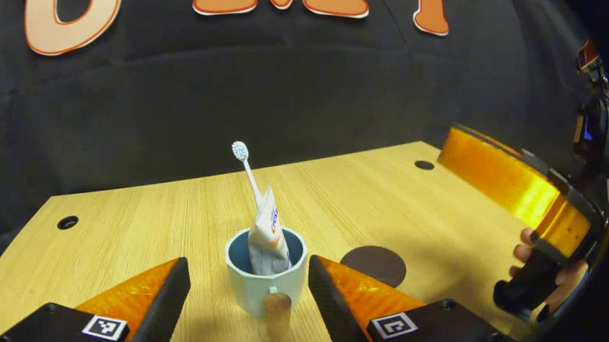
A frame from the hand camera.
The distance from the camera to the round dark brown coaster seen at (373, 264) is 36 centimeters.
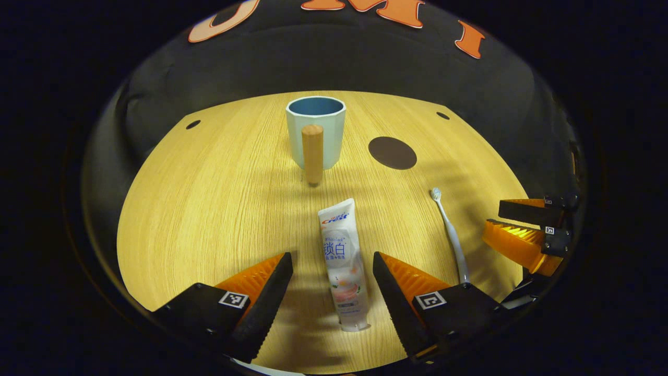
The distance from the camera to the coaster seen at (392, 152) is 28 centimeters.
